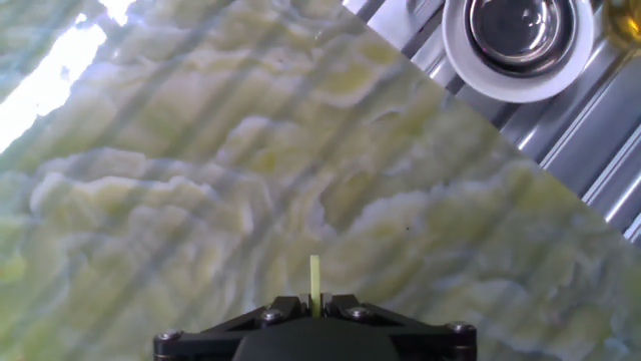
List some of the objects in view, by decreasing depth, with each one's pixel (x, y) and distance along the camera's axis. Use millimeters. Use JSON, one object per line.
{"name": "white bowl", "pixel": [461, 54], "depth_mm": 308}
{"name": "metal bowl", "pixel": [524, 38], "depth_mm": 307}

